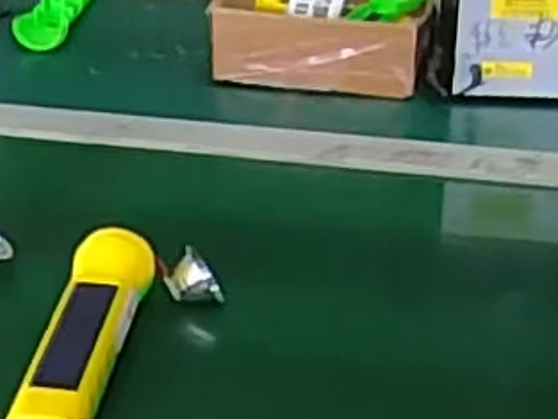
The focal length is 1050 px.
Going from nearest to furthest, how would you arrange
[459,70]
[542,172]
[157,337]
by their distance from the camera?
[157,337], [542,172], [459,70]

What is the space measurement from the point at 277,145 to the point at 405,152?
4.45 inches

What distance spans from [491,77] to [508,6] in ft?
0.21

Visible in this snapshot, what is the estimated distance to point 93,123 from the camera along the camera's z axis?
946 millimetres

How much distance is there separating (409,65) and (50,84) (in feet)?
1.14

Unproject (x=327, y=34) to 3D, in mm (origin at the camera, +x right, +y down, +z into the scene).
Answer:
(43, -156, 937)

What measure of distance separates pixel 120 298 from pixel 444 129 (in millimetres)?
409

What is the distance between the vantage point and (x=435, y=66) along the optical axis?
0.98 m

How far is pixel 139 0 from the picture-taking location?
113.3 centimetres

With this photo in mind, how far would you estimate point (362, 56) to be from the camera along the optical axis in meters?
0.94

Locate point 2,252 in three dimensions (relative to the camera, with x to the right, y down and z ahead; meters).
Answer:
(-0.193, 0.030, 0.755)

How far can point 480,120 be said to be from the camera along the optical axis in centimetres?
95.9

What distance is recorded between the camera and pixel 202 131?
36.56 inches

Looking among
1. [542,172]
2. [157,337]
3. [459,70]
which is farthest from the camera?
[459,70]

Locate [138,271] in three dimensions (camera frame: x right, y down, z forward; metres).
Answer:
(-0.091, 0.040, 0.691)

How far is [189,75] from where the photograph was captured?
1012 millimetres

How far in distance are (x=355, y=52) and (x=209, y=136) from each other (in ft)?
0.49

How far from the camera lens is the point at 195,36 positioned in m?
1.06

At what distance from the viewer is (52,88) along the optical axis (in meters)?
1.03

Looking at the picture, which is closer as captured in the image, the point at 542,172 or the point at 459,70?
the point at 542,172

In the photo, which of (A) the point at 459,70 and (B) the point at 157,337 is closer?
(B) the point at 157,337

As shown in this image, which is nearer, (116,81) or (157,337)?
(157,337)

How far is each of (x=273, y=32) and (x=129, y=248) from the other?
1.062 feet
